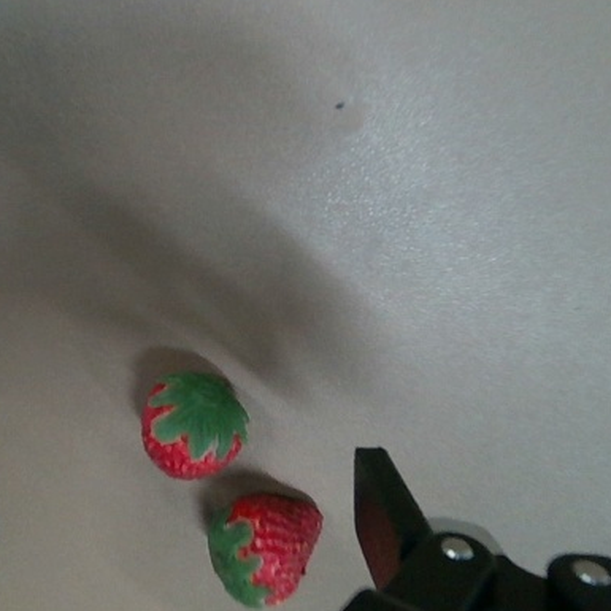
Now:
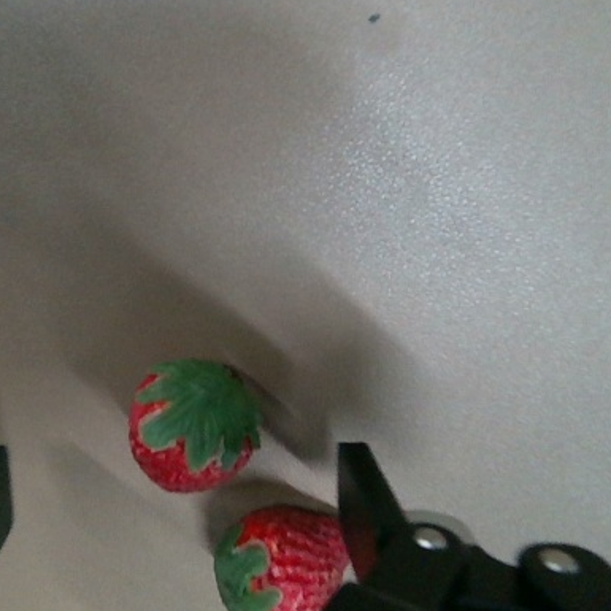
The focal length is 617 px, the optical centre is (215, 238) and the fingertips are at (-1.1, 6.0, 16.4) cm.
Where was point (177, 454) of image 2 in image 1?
[180, 447]
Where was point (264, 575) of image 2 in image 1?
[248, 545]
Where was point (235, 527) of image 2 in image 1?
[226, 509]
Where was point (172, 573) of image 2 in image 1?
[172, 544]
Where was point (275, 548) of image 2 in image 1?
[258, 524]
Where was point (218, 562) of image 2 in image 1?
[211, 536]
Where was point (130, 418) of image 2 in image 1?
[143, 417]
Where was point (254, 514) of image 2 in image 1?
[241, 499]
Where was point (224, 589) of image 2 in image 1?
[215, 557]
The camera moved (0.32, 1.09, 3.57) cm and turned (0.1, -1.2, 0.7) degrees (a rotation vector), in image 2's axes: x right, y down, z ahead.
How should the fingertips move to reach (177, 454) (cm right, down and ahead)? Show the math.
Same point in image 1: (180, 447)
Lens distortion: small, but the point shifts too little to triangulate reliably
Depth by eye ≈ 13.8 cm
Right of the camera = (x - centre x) × depth / focal length = (177 - 215) × 13.8 / 617 = -0.8 cm
Down from the camera = (y - centre y) × depth / focal length = (454 - 238) × 13.8 / 617 = 4.8 cm
Offset = (right, down, depth) - fingertips = (-0.8, 4.8, 13.8) - (-1.1, 6.0, 16.4) = (0.3, -1.2, -2.6) cm
Between the fingers? maybe
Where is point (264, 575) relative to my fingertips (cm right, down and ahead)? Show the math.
Same point in image 1: (248, 545)
Lens distortion: small
Without the rotation = (248, 545) rotated by (-0.1, 1.2, -0.7) degrees = (265, 546)
Disparity in y = 546 - 575 = -29 px
Pixels from centre = 546 - 238 = 308 px
Depth = (focal length × move down - pixels from centre × move ahead) / disparity = (617 × 1.09 - 308 × 3.57) / (-29) = (672.53 - 1099.56) / (-29) = -427.03 / (-29) = 14.7 cm
Right of the camera = (x - centre x) × depth / focal length = (264 - 215) × 14.7 / 617 = 1.2 cm
Down from the camera = (y - centre y) × depth / focal length = (575 - 238) × 14.7 / 617 = 8.0 cm
Offset = (right, down, depth) - fingertips = (1.2, 8.0, 14.7) - (-1.1, 6.0, 16.4) = (2.3, 2.0, -1.7) cm
Between the fingers? no
